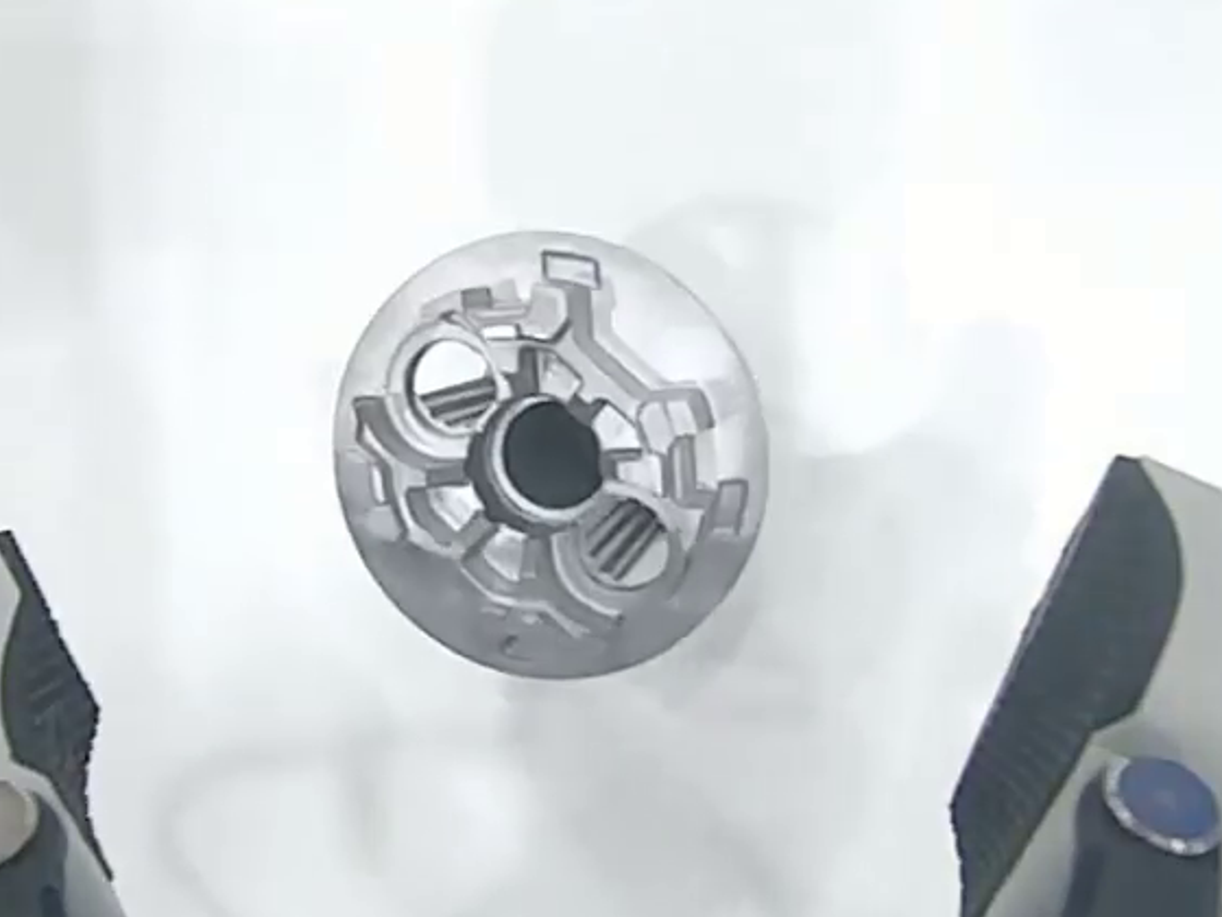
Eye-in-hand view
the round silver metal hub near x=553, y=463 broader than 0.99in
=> yes
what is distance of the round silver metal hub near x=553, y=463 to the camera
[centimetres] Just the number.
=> 13.3
